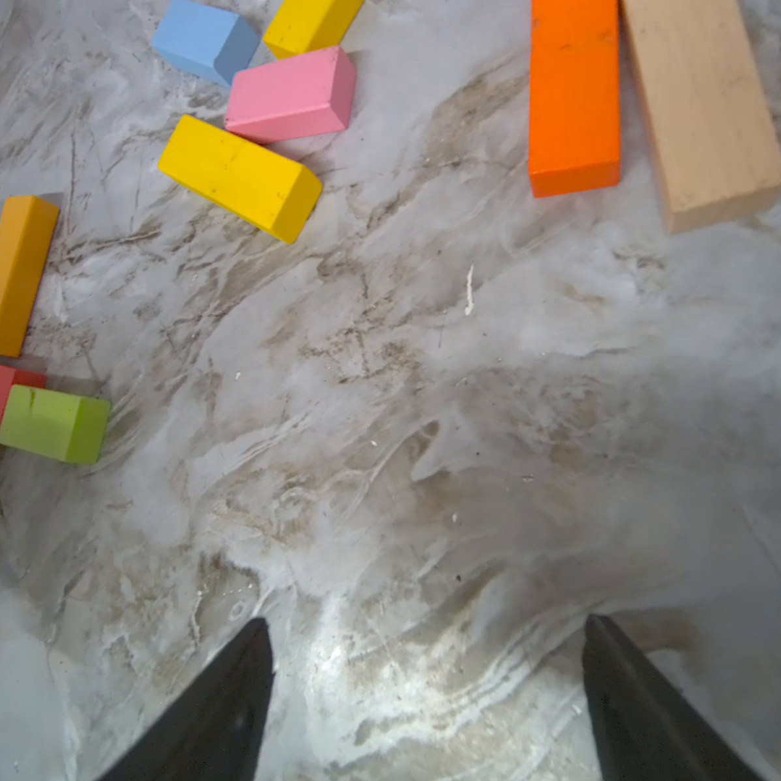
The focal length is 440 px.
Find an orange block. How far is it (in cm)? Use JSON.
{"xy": [576, 121], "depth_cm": 14.6}
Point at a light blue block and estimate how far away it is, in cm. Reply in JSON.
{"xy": [205, 39], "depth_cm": 22.5}
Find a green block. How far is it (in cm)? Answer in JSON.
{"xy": [53, 423], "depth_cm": 21.7}
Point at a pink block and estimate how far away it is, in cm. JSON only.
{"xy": [288, 96], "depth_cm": 19.5}
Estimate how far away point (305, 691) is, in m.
0.16
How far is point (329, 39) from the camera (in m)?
0.20
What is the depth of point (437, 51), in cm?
18.8
